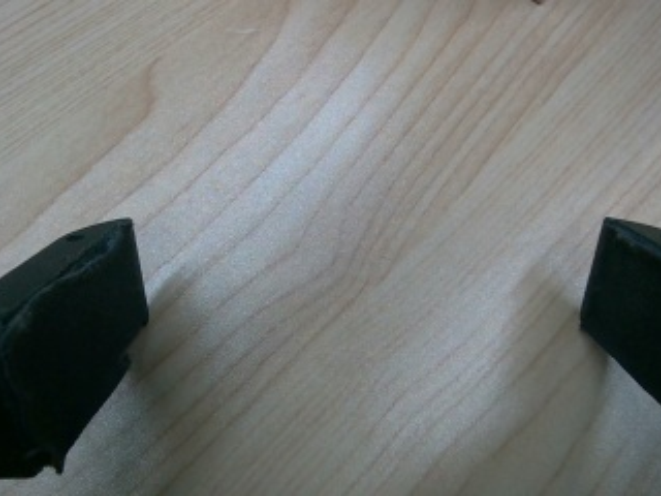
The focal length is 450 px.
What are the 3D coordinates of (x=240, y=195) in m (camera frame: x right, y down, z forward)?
(-0.021, -0.012, 0.106)

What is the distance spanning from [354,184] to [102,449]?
0.076m

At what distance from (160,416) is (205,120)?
0.070m

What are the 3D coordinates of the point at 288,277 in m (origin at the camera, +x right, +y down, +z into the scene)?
(-0.009, 0.007, 0.098)

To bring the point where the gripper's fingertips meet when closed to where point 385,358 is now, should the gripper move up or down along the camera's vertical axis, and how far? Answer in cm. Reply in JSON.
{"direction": "down", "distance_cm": 2.0}

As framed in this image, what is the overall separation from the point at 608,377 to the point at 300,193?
0.076 metres

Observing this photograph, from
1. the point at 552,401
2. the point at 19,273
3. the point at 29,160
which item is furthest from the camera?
the point at 29,160

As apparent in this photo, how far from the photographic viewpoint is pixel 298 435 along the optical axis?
0.086m

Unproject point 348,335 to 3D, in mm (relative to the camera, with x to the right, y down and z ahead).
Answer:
(4, 18, 93)

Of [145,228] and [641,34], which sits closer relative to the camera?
[145,228]

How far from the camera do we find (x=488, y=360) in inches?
3.59

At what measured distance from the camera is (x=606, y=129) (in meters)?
0.113

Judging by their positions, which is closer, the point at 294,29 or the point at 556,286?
the point at 556,286

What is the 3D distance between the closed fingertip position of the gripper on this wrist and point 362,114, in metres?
0.036

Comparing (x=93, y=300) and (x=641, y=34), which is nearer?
(x=93, y=300)

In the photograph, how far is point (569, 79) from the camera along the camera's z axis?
12.0 cm

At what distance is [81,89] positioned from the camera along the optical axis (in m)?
0.117

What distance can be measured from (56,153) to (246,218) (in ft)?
0.168

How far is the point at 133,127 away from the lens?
0.113 m

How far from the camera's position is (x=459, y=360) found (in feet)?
0.299

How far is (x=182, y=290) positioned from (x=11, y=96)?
7.4 cm

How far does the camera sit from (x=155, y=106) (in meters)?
0.115

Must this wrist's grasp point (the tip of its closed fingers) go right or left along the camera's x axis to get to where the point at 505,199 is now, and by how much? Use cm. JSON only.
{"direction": "right", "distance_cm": 3.1}

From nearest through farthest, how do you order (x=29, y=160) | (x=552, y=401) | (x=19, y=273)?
1. (x=19, y=273)
2. (x=552, y=401)
3. (x=29, y=160)

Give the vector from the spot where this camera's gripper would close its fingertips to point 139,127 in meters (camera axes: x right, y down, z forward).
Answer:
(-0.059, -0.033, 0.001)

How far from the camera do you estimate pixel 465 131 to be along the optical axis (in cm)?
11.3

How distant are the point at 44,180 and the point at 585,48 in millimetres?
146
